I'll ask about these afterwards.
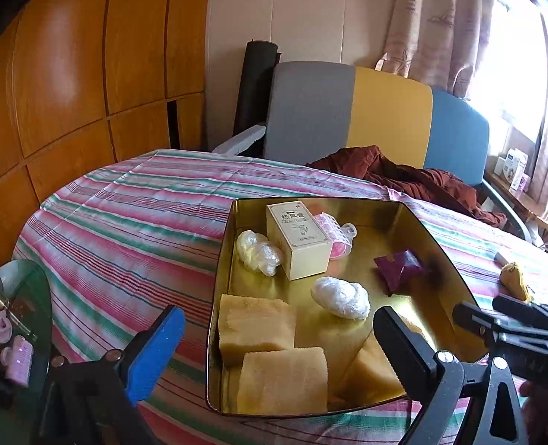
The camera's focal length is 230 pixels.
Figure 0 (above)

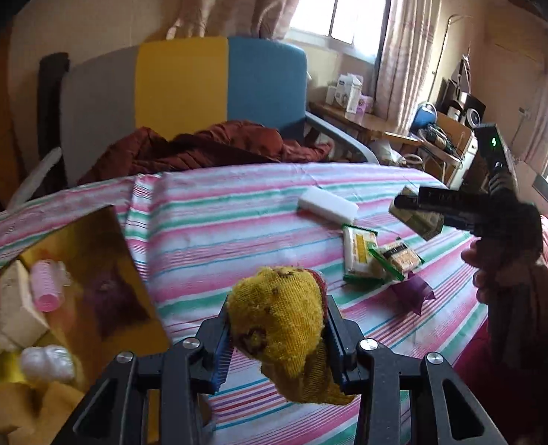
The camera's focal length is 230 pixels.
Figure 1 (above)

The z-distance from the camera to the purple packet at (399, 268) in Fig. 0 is 25.3 centimeters.
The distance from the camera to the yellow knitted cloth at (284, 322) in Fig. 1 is 7.8 centimeters.
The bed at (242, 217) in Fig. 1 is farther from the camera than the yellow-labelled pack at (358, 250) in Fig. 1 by 4.8 centimeters.
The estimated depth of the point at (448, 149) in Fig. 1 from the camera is 132.5 centimeters.
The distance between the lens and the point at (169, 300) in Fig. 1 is 21.4 centimeters.
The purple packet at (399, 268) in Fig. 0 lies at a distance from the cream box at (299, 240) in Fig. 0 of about 13.5 centimeters.
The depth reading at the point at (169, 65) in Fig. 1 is 67.3 centimeters.
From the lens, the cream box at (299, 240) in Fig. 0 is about 25.3 centimeters away.
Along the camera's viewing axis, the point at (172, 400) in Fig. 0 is 14.4 centimeters out.
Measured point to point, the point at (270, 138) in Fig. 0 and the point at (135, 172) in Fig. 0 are 65.7 centimeters apart.
